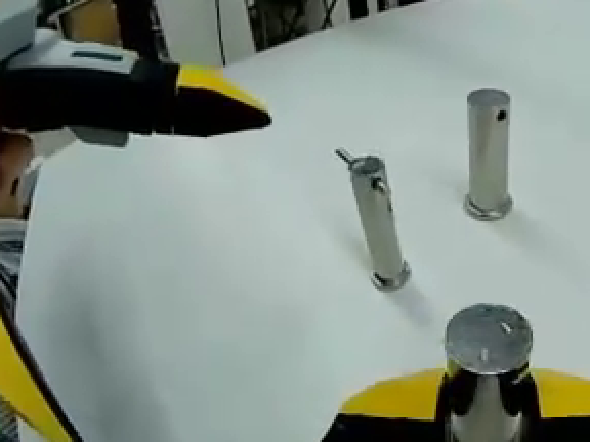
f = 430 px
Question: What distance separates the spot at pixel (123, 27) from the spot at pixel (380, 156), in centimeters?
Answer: 355.7 centimeters

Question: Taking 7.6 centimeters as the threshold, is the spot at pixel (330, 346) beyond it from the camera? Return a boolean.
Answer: true

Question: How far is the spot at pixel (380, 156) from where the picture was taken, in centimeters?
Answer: 27.2 centimeters

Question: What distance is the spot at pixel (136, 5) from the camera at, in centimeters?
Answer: 301.7 centimeters

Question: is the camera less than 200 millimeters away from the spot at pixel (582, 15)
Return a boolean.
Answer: false

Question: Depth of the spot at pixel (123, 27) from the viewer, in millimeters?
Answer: 3128 millimeters

